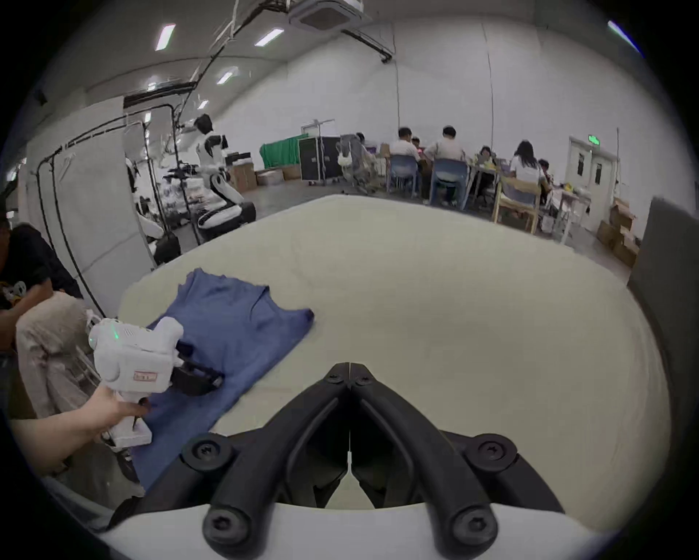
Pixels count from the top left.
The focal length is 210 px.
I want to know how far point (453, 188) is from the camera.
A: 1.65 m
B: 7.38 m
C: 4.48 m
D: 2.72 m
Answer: D
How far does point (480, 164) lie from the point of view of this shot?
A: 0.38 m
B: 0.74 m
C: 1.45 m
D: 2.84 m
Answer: D
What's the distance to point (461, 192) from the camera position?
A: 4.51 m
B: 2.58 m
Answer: B
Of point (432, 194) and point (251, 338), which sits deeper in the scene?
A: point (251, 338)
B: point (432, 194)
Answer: B
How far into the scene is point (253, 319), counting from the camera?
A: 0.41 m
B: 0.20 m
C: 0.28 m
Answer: A
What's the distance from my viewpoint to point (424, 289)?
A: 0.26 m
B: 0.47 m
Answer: B
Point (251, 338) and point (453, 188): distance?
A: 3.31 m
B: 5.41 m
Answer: A
